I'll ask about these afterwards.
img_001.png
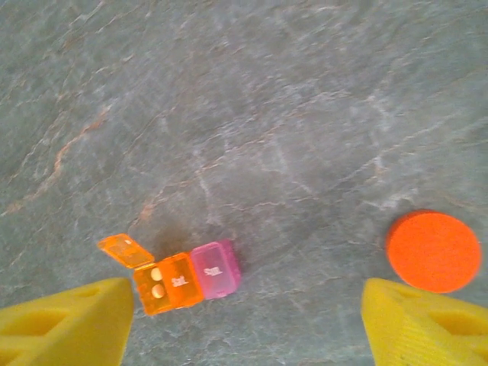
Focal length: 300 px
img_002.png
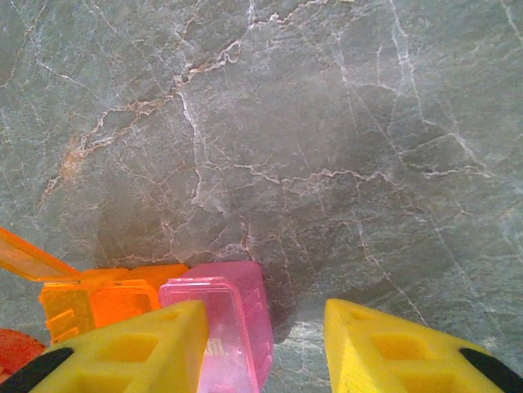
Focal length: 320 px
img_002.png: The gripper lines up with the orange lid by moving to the left.
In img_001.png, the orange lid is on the right.
